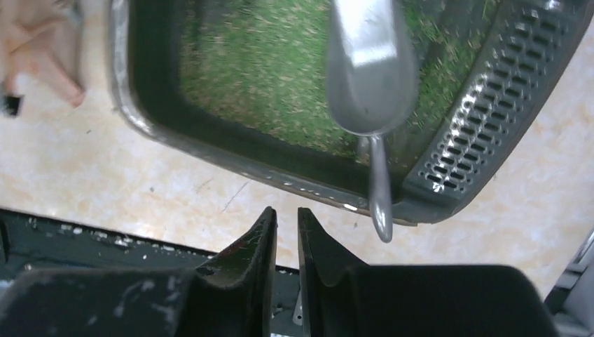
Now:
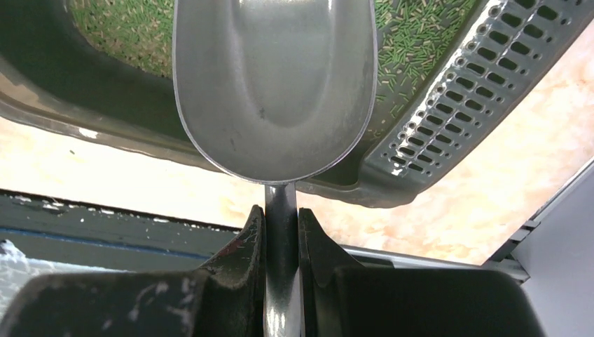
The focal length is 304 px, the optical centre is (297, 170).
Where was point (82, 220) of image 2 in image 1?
[144, 256]
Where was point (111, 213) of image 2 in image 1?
[171, 250]
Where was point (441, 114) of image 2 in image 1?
[465, 135]
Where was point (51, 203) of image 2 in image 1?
[123, 239]
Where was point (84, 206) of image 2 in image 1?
[149, 243]
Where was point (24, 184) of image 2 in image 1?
[105, 220]
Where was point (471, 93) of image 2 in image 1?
[487, 117]
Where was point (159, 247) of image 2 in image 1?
hidden
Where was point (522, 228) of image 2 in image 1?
[569, 272]
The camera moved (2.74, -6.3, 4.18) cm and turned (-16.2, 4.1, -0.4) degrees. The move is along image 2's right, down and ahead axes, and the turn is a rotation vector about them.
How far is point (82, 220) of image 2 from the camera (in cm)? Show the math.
In image 1: (144, 256)
Lens distortion: small
Without the rotation = (144, 256) rotated by (16.2, -4.1, 0.4) degrees = (122, 168)
Disparity in y = 168 − 220 = -52 px
Pixels from centre = 168 − 170 = -2 px
Depth = (focal length × move down − pixels from centre × move ahead) ÷ disparity = (304 × (-6.3) − (-2) × 4.18) ÷ (-52) = (-1915.2 − (-8.36)) ÷ (-52) = -1906.84 ÷ (-52) = 36.7 cm
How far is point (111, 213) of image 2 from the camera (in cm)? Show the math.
In image 1: (171, 250)
Lens distortion: small
Without the rotation = (171, 250) rotated by (16.2, -4.1, 0.4) degrees = (149, 162)
Disparity in y = 162 − 213 = -51 px
Pixels from centre = 162 − 170 = -8 px
Depth = (focal length × move down − pixels from centre × move ahead) ÷ disparity = (304 × (-6.3) − (-8) × 4.18) ÷ (-51) = (-1915.2 − (-33.44)) ÷ (-51) = -1881.76 ÷ (-51) = 36.9 cm
